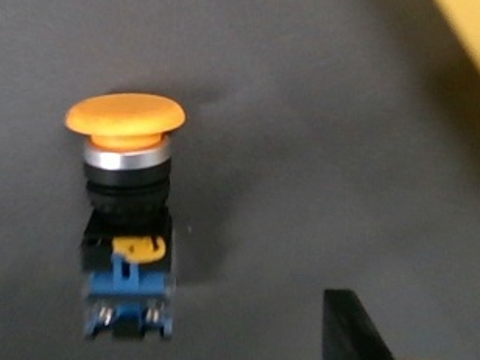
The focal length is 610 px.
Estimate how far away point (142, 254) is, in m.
0.19
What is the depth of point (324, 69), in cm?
21.2
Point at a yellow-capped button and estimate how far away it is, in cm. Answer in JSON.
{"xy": [119, 120], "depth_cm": 18.9}
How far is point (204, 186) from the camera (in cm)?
22.3
